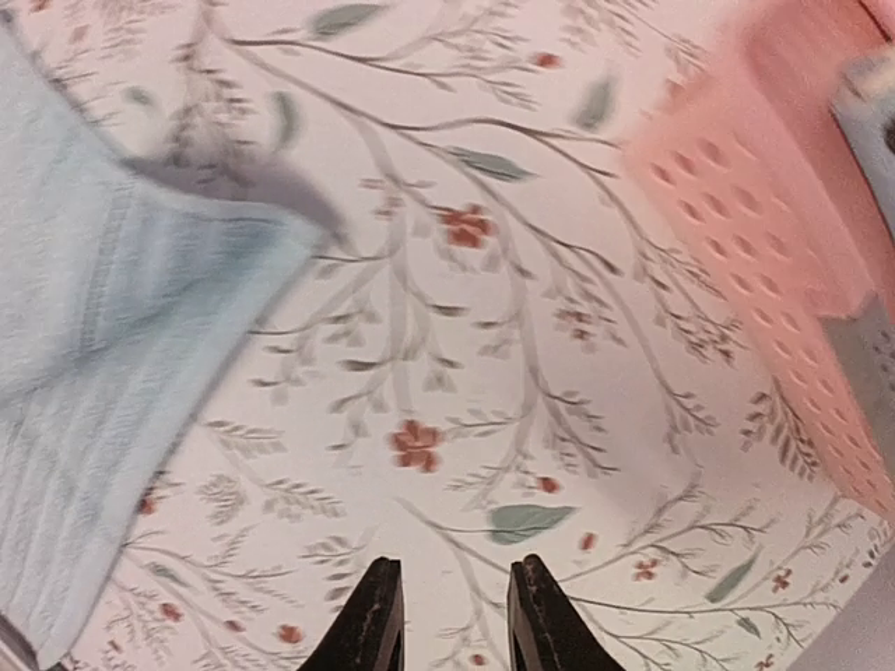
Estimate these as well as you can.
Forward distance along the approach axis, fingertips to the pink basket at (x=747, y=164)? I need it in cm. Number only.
3.8

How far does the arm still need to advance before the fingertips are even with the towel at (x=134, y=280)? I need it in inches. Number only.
3.2

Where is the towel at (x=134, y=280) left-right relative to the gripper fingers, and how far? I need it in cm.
left 11.7

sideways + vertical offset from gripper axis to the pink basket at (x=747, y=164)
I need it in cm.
right 6.9 / up 8.4

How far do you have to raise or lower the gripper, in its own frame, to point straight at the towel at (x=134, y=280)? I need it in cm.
up 4.1

